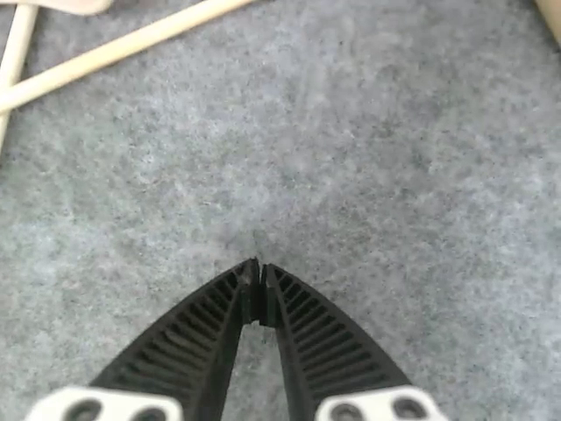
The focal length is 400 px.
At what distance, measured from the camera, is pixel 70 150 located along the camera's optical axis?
13.2 centimetres

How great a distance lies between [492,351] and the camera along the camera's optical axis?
131 mm

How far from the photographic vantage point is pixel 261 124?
0.134 meters

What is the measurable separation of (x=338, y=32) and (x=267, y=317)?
0.097 meters

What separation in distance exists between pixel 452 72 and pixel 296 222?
0.243ft

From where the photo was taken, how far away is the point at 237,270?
0.118 meters

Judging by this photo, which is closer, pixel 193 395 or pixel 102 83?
pixel 193 395

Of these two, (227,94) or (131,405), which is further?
(227,94)

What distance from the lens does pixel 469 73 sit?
0.137 meters

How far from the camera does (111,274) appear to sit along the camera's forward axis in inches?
5.08

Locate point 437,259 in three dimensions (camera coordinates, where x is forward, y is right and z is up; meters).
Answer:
(0.132, 0.053, -0.018)

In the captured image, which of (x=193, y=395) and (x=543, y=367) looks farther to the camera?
(x=543, y=367)

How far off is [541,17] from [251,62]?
103 mm

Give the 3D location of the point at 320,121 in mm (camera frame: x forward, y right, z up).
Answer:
(134, 15, 28)

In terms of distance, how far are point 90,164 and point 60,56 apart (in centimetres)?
3.8

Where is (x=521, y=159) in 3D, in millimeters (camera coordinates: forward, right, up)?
(135, 83, 16)

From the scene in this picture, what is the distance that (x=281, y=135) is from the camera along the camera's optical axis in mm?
134

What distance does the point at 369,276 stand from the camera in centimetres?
13.1

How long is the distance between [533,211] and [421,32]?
2.82 inches

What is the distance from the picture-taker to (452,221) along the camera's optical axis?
5.24 inches
